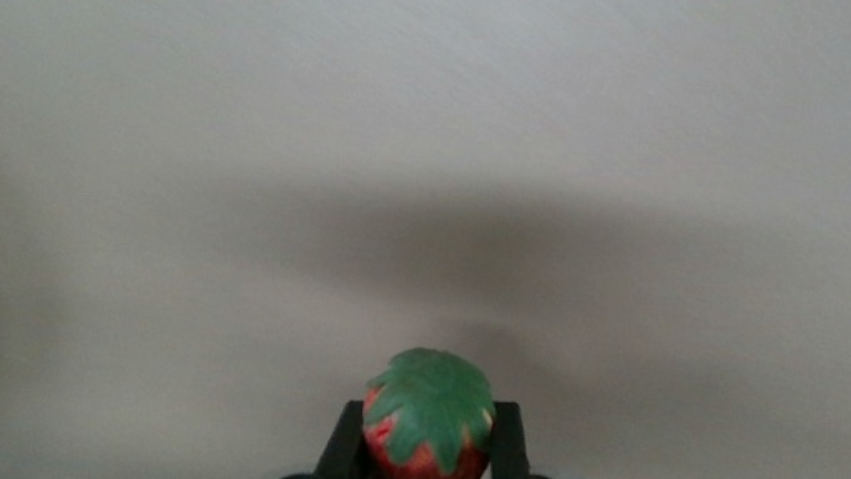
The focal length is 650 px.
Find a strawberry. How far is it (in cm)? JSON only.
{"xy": [429, 406], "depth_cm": 13.9}
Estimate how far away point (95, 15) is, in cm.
20.4
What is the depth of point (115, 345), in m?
0.22
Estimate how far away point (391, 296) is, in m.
0.22
